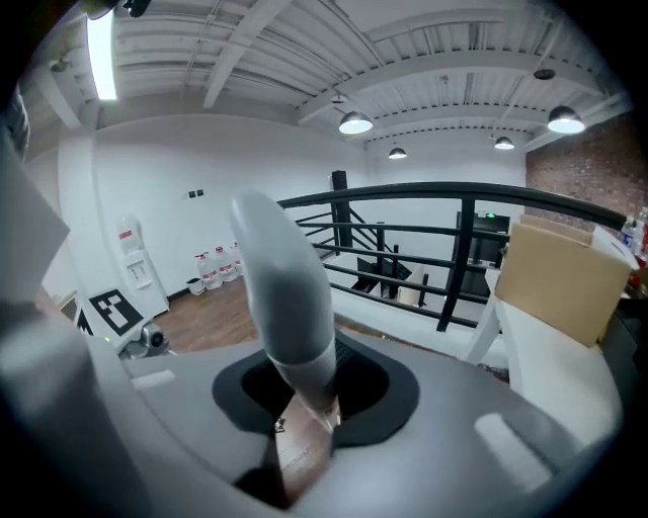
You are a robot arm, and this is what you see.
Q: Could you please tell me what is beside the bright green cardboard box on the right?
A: The cardboard box is brown, not green.
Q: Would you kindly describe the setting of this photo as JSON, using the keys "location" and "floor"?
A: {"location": "indoors", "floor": "brown wood-look flooring"}
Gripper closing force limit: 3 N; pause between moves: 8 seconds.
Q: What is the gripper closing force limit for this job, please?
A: 3 N
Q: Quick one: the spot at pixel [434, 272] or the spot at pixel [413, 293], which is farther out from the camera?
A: spot at pixel [434, 272]
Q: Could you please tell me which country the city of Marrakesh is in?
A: Morocco
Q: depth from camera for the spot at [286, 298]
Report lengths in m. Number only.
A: 0.05
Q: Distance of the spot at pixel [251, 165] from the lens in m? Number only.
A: 2.33
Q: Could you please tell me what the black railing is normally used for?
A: It is normally used to keep people from falling over an edge.
